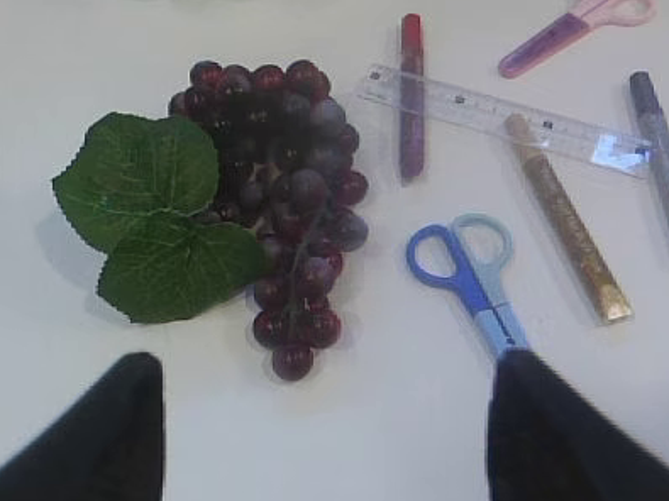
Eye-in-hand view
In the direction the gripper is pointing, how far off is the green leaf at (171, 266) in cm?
About 23.1 cm.
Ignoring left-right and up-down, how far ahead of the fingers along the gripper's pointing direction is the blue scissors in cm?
About 25.8 cm.
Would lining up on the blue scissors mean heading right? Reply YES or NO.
YES.
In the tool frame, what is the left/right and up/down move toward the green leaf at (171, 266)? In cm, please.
6.6 cm left / 9.2 cm down.
